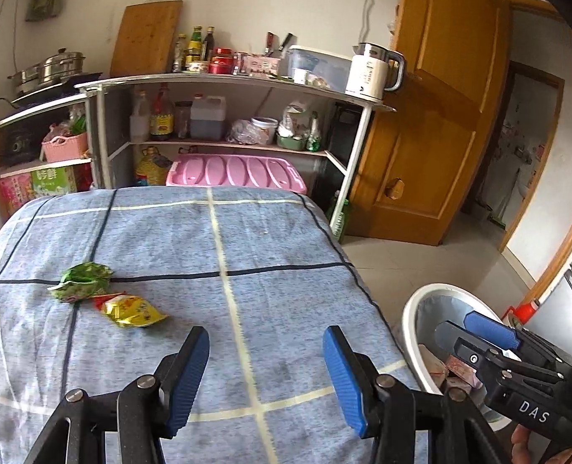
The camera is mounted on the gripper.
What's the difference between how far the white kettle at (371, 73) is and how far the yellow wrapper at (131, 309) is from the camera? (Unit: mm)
589 mm

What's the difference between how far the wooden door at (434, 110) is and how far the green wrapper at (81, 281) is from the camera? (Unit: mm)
834 mm

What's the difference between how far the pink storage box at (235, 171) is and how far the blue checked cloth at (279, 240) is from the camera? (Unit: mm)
668 mm

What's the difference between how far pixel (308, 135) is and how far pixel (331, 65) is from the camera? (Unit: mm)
229 mm

